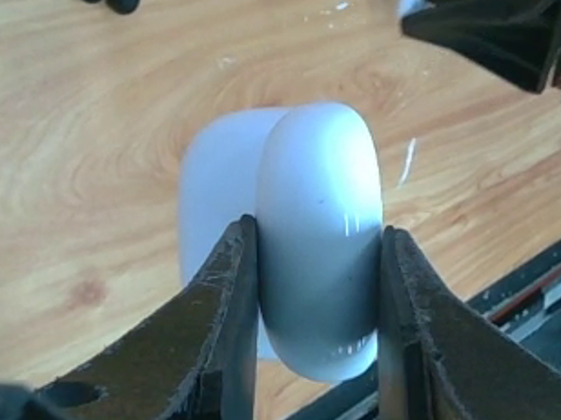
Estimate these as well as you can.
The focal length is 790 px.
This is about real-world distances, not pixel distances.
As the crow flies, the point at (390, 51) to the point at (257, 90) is 10 centimetres.
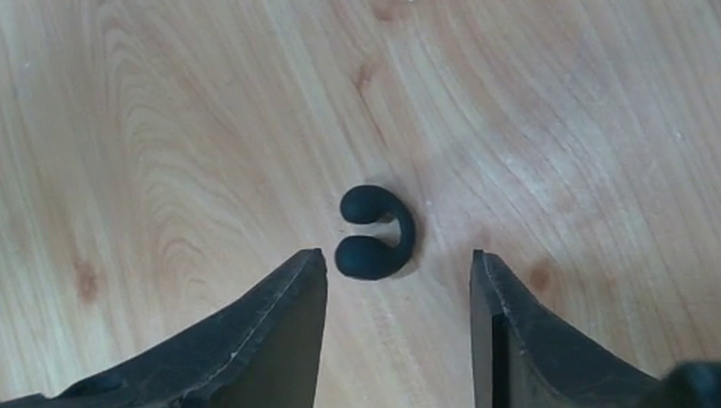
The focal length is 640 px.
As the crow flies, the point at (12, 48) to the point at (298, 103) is 15 centimetres.
